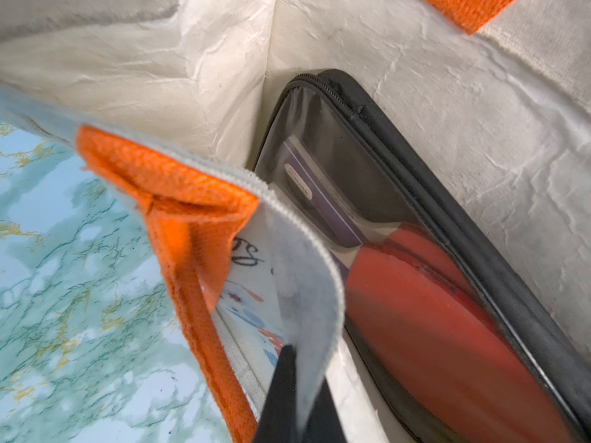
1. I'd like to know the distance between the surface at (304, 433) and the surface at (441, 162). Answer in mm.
About 148 millimetres.
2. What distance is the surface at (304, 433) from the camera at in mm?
About 67 millimetres.
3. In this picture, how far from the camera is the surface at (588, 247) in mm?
About 139 millimetres.
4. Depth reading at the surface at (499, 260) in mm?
About 153 millimetres.
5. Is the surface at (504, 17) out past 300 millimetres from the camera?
No.
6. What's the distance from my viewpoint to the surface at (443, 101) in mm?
About 147 millimetres.
